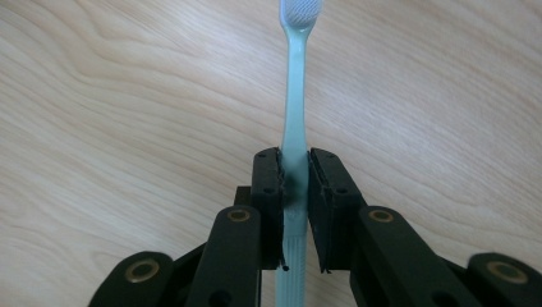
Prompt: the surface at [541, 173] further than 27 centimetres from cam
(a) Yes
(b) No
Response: b

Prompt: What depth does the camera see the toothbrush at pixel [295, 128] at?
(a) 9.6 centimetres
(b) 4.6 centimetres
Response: a

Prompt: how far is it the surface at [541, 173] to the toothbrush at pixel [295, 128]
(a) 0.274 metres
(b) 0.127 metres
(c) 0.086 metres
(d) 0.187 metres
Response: b

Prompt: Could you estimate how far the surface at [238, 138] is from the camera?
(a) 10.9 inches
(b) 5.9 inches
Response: b

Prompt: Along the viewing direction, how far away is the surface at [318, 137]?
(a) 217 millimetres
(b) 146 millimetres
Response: b

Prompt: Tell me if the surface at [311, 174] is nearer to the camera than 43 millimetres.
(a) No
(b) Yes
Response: a

